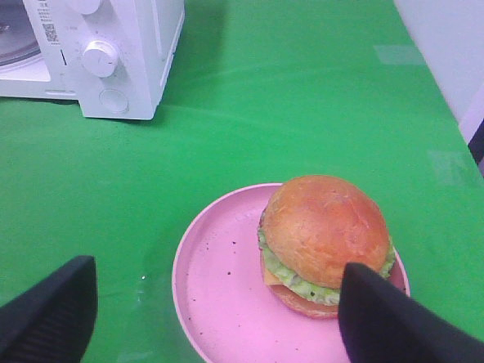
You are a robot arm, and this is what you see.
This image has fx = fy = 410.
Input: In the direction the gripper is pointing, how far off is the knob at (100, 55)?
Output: about 36.1cm
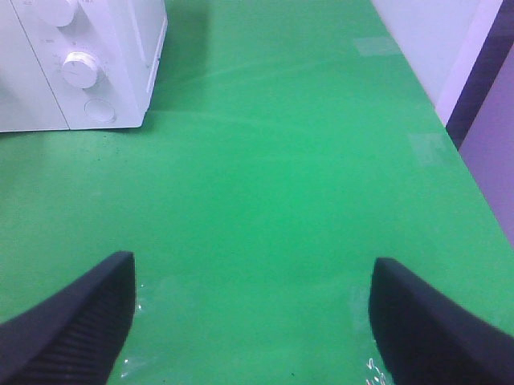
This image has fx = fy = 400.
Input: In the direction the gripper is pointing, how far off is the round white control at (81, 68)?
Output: about 34.7cm
